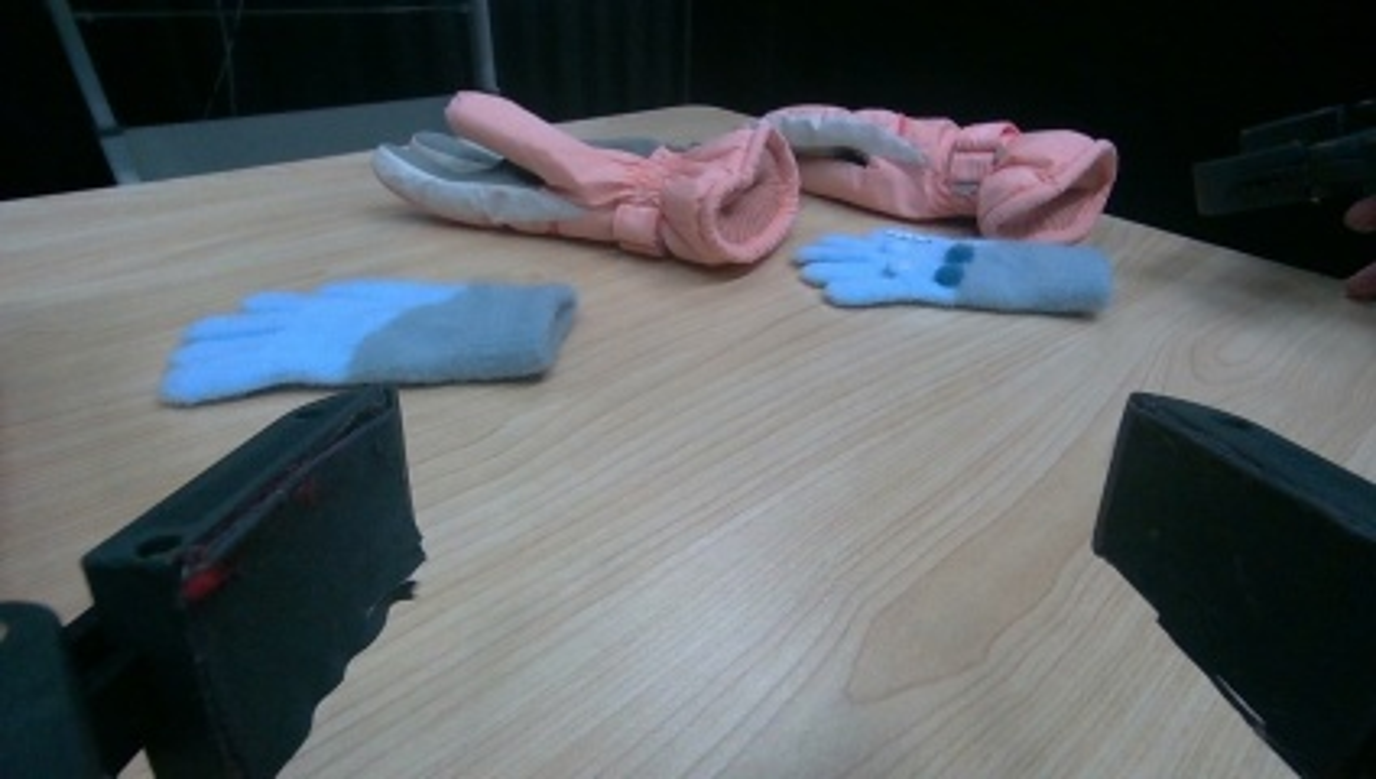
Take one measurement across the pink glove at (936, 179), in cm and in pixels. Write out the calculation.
True size ~ 5.3 cm
Edges: (933, 218), (943, 121)
Size in pixels = sqrt((943 - 933)**2 + (218 - 121)**2) = 98 px
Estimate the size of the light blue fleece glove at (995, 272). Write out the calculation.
True size ~ 12.8 cm
Edges: (802, 266), (1111, 277)
Size in pixels = sqrt((1111 - 802)**2 + (277 - 266)**2) = 309 px
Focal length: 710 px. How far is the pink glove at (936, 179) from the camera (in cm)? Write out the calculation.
Depth = focal length * true size / size in pixels = 710 * 5.3 / 98 = 38.4 cm
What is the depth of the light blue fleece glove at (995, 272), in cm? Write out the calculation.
Depth = focal length * true size / size in pixels = 710 * 12.8 / 309 = 29.4 cm
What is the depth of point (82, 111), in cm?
111.0
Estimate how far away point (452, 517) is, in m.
0.185
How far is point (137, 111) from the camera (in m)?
1.221
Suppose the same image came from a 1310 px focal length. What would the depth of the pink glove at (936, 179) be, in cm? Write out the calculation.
Depth = focal length * true size / size in pixels = 1310 * 5.3 / 98 = 70.8 cm
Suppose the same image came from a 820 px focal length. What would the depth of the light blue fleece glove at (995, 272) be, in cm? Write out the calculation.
Depth = focal length * true size / size in pixels = 820 * 12.8 / 309 = 34.0 cm
